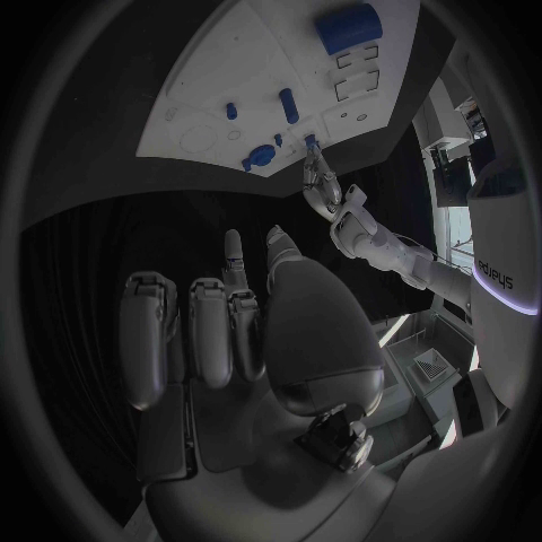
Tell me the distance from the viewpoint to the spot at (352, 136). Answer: About 30.0 cm.
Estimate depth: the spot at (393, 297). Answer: About 113.3 cm.
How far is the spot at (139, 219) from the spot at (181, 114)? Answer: About 66.0 cm.
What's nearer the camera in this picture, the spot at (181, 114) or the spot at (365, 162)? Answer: The spot at (181, 114).
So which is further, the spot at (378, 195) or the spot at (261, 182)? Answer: The spot at (378, 195).
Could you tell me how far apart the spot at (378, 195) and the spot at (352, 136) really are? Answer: About 102.2 cm.
